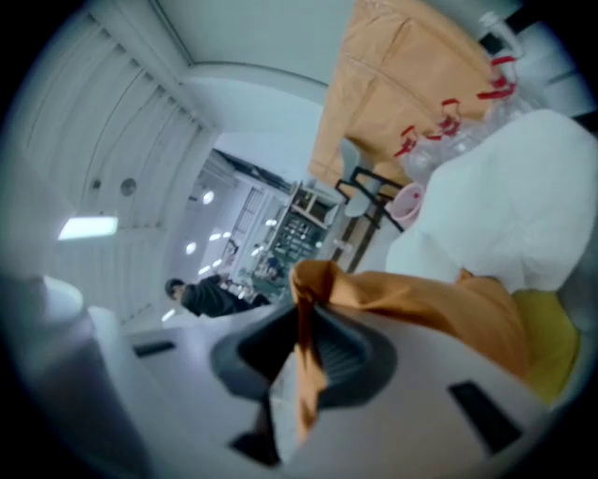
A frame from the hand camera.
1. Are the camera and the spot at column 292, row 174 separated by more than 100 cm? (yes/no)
yes
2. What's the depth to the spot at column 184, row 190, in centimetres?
181.9 cm
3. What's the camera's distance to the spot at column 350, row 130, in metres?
0.857 m
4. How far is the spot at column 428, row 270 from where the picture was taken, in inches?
11.6 in
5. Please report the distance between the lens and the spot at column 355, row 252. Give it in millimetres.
1442 mm
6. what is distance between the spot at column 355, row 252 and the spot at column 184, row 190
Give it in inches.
104.2 in
